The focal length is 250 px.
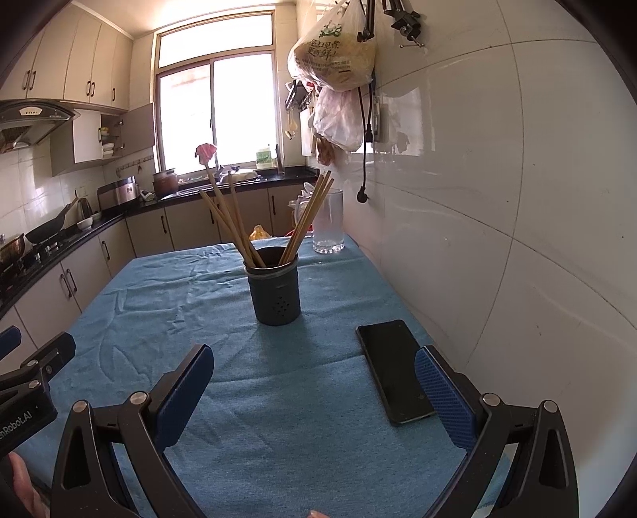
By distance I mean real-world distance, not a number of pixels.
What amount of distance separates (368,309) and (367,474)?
0.867ft

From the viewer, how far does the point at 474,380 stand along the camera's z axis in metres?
0.363

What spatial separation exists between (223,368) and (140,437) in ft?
0.885

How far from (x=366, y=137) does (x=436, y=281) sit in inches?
18.62

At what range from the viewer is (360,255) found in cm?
57.9

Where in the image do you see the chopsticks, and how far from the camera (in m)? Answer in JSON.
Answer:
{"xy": [235, 223], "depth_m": 0.338}

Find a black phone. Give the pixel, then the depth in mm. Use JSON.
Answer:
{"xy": [392, 371], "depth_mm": 268}

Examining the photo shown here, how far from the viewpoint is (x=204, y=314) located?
15.62 inches

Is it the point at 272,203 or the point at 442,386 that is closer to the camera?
the point at 442,386

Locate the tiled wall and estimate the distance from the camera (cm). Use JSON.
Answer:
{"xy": [498, 199], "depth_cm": 27.7}

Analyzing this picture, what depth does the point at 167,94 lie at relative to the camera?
4.828ft

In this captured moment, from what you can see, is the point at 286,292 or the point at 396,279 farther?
the point at 396,279

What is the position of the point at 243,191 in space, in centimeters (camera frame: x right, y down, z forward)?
(-45.3, -54.4, 147.8)

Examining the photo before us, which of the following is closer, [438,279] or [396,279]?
[438,279]

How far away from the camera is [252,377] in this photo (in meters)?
0.281

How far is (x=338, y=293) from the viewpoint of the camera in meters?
0.441

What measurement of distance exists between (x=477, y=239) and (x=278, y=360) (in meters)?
0.365

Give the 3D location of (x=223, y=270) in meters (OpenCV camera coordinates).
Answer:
(-0.213, -0.012, 0.548)

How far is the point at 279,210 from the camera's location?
5.159 ft

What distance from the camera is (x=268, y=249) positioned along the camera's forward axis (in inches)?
15.20

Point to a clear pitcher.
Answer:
[329, 221]
